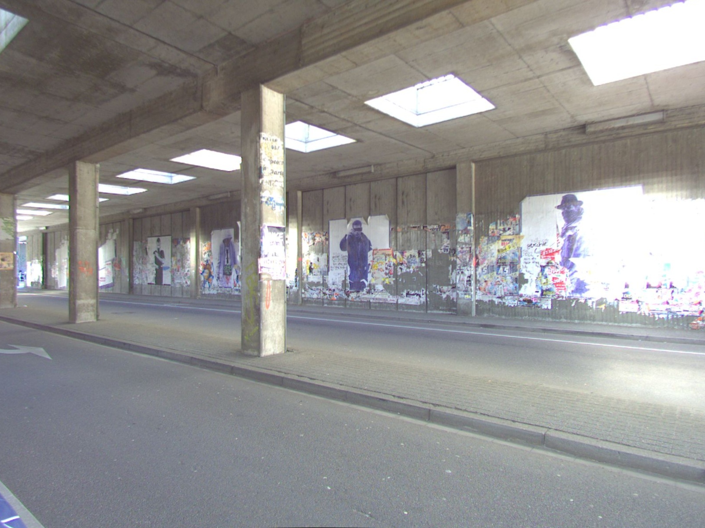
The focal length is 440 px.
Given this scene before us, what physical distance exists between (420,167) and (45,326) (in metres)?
11.3

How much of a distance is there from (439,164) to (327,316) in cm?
589

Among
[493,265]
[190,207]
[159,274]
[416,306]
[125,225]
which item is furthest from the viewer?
[125,225]

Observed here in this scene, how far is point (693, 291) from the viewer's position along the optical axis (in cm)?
1033

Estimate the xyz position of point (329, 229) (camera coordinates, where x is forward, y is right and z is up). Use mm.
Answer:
(16636, -898, 1254)

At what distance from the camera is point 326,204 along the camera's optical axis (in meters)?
16.8

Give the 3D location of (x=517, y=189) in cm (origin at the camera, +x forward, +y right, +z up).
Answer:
(1254, 456, 202)

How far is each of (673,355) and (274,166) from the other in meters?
7.17

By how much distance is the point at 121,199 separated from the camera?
20.5 metres

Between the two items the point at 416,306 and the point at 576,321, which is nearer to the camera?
the point at 576,321

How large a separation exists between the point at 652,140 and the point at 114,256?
2801 centimetres

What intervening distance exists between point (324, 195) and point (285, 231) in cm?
1013

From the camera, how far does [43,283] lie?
114ft

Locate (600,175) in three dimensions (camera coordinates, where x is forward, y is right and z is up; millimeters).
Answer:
(11424, 6175, 2151)

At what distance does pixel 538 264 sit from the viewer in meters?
12.3

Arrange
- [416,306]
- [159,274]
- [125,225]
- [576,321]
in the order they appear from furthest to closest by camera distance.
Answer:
1. [125,225]
2. [159,274]
3. [416,306]
4. [576,321]

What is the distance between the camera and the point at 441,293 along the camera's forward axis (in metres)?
14.0

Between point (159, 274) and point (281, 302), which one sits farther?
point (159, 274)

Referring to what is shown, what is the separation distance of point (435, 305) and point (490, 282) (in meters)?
1.90

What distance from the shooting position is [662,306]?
10.7 metres

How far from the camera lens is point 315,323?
12104 mm

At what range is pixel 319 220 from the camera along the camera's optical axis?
669 inches

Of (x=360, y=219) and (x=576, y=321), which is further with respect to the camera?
(x=360, y=219)
